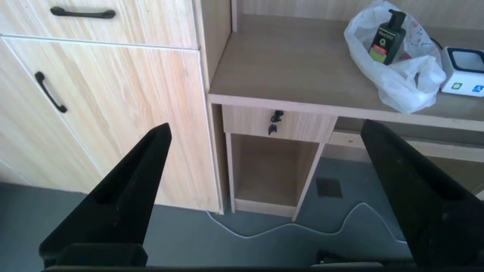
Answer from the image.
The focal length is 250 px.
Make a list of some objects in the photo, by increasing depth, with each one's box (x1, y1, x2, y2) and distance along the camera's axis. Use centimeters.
- wooden cabinet: [0, 0, 198, 49]; 47.6 cm
- white plastic bag: [344, 1, 446, 113]; 52.3 cm
- white electronic device: [441, 47, 484, 97]; 57.3 cm
- small key: [271, 110, 284, 123]; 62.0 cm
- wooden cabinet: [6, 38, 219, 211]; 62.7 cm
- wooden cabinet: [0, 40, 102, 192]; 85.2 cm
- wooden cabinet: [226, 133, 324, 218]; 108.5 cm

